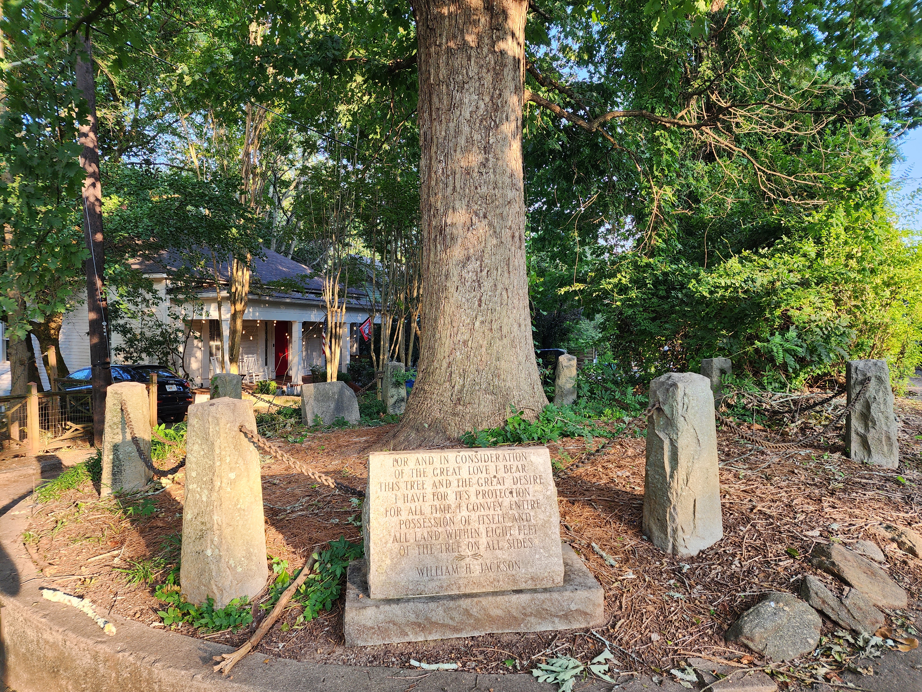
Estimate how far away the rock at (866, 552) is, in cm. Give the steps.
Opposite edges: (852, 544), (885, 560)
True span ≈ 24.8 cm
Span in pixels = sqrt((885 - 852)^2 + (560 - 544)^2) = 37 px
Focal length ≈ 520 px
Depth = focal length * true span / span in pixels = 520 * 24.8 / 37 = 348.5 cm
